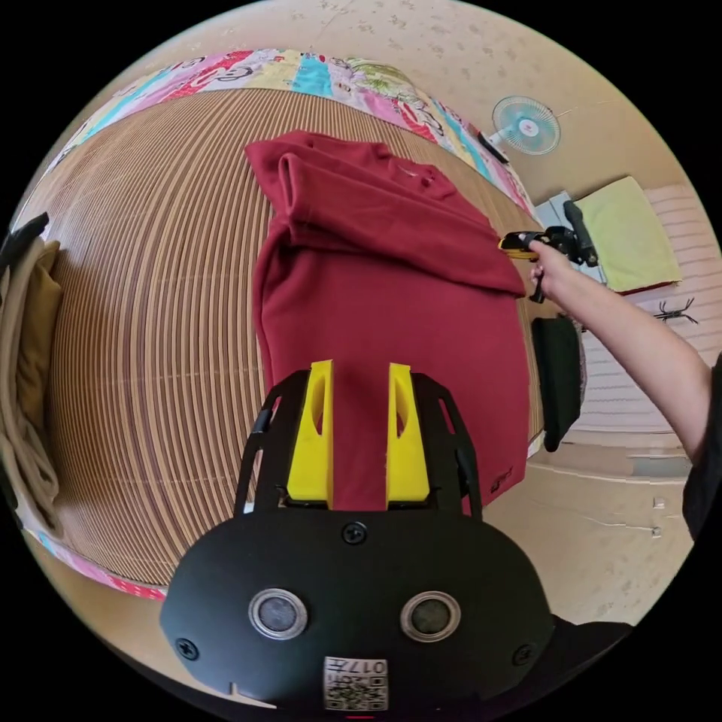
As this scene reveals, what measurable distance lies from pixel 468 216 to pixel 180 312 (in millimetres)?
464

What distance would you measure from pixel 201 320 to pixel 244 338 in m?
0.045

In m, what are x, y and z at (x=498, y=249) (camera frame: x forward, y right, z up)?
(0.336, 0.266, 0.239)

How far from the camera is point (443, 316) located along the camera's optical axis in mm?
272

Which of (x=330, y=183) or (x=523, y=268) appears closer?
(x=330, y=183)

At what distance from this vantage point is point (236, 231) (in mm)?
168

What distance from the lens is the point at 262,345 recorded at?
172mm

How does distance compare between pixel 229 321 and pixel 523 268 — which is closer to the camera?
pixel 229 321

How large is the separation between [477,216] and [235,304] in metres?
0.454

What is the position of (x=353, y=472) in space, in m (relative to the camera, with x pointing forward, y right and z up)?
(0.199, -0.013, -0.106)

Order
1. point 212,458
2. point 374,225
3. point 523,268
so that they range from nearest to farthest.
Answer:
point 212,458 → point 374,225 → point 523,268

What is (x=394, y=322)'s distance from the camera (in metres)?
0.235

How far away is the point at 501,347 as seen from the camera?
320 mm

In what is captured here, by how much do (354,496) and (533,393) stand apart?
1.683 feet

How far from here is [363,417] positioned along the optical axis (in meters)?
0.208

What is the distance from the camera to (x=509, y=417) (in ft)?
1.064

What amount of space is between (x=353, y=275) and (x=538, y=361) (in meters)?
0.551

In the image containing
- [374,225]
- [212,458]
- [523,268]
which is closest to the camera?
[212,458]

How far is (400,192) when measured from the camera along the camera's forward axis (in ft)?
0.826

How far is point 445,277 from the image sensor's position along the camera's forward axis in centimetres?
28.2

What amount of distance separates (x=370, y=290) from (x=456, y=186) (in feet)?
1.454

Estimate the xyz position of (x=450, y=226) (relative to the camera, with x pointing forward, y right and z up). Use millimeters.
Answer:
(286, 140, 234)

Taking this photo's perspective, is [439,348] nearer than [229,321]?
No
